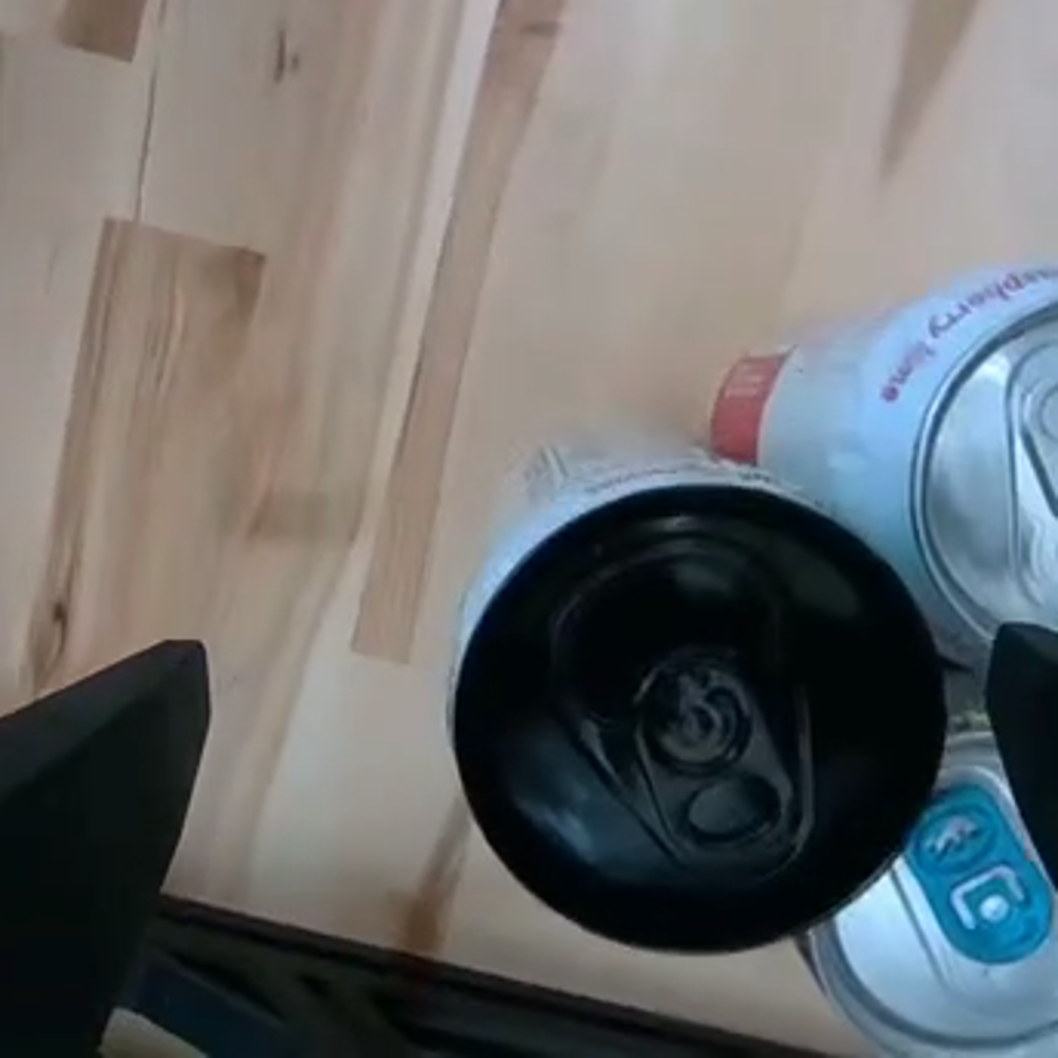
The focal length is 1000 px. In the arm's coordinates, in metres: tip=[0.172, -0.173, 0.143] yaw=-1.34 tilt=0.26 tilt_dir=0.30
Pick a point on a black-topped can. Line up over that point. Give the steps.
Black-topped can: at (693, 705)
Going straight down, the gripper lands at: (579, 680)
Error right in the image ≈ 0.013 m
Error up in the image ≈ -0.003 m
Image right, in the arm's axes = (cos(yaw), sin(yaw)) = (cos(-1.34), sin(-1.34)) = (0.229, -0.973)
Image up, in the arm's axes = (-sin(yaw), cos(yaw)) = (0.973, 0.229)
Move = error right × image right + error up × image up = 0.013 × (0.229, -0.973) + (-0.003) × (0.973, 0.229) = (0.000, -0.013) m
Target = tip + move = (0.172, -0.173) + (0.000, -0.013) = (0.172, -0.186) m
Length of the move = √(0.000² + (-0.013)²) = 0.013 m
Already lined up (within 0.02 m)? 0.013 < 0.02, so yes
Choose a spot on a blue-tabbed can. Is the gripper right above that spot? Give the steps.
Blue-tabbed can: at (970, 911)
Going straight down, the gripper lands at: (579, 680)
Error right in the image ≈ 0.055 m
Error up in the image ≈ -0.039 m
Image right, in the arm's axes = (cos(yaw), sin(yaw)) = (cos(-1.34), sin(-1.34)) = (0.229, -0.973)
Image up, in the arm's axes = (-sin(yaw), cos(yaw)) = (0.973, 0.229)
Move = error right × image right + error up × image up = 0.055 × (0.229, -0.973) + (-0.039) × (0.973, 0.229) = (-0.025, -0.062) m
Target = tip + move = (0.172, -0.173) + (-0.025, -0.062) = (0.147, -0.235) m
Length of the move = √((-0.025)² + (-0.062)²) = 0.067 m
Lined up (within 0.02 m)? 0.067 ≥ 0.02, so no
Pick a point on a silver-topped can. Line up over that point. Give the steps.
Silver-topped can: at (1038, 456)
Going straight down, the gripper lands at: (579, 680)
Error right in the image ≈ 0.066 m
Error up in the image ≈ 0.023 m
Image right, in the arm's axes = (cos(yaw), sin(yaw)) = (cos(-1.34), sin(-1.34)) = (0.229, -0.973)
Image up, in the arm's axes = (-sin(yaw), cos(yaw)) = (0.973, 0.229)
Move = error right × image right + error up × image up = 0.066 × (0.229, -0.973) + 0.023 × (0.973, 0.229) = (0.037, -0.059) m
Target = tip + move = (0.172, -0.173) + (0.037, -0.059) = (0.209, -0.232) m
Length of the move = √(0.037² + (-0.059)²) = 0.070 m
Already lined up (within 0.02 m)? 0.070 ≥ 0.02, so no
